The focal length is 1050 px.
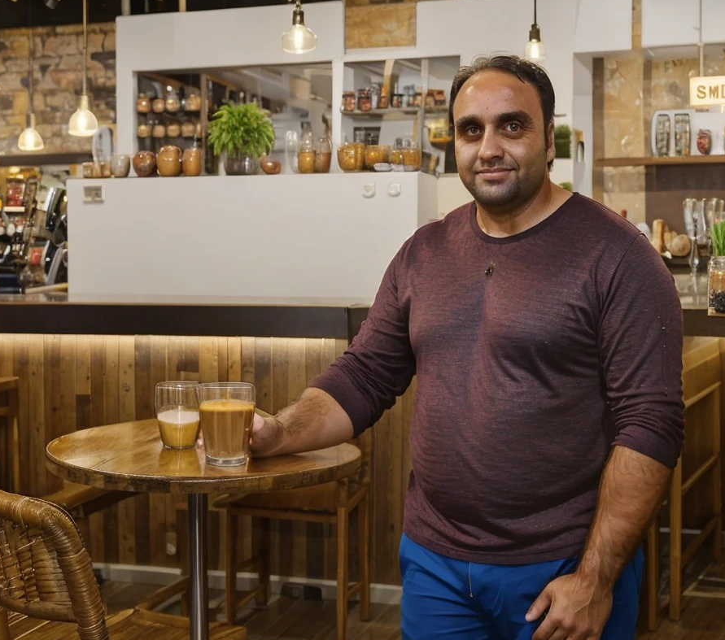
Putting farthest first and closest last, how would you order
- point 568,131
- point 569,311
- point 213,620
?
1. point 568,131
2. point 213,620
3. point 569,311

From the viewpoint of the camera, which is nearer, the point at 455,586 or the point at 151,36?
the point at 455,586

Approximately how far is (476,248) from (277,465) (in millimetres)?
670

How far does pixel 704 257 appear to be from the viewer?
8121 mm

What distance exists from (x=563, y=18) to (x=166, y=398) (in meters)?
7.09

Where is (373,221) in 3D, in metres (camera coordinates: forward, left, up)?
(6.04, -0.06, 0.57)

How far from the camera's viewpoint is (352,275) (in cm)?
618

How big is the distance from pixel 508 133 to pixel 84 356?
303cm

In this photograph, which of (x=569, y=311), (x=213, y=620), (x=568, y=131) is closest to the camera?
(x=569, y=311)

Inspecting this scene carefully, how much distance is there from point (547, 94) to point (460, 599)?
856 millimetres

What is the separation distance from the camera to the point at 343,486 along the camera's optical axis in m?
3.47

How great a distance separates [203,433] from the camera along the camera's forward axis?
2.12 meters

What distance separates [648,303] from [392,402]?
0.60 meters

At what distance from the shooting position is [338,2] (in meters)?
9.28

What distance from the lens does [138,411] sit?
4.28 m

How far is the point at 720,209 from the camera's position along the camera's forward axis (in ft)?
15.9

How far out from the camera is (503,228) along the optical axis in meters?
1.76

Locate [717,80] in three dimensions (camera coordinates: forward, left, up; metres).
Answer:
(7.22, -2.44, 1.64)

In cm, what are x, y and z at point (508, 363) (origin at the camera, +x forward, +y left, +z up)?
(167, -23, -7)

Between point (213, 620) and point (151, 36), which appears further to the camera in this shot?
point (151, 36)

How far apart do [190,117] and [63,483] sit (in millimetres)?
6320

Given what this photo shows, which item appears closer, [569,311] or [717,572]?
[569,311]

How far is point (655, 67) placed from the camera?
9.28m
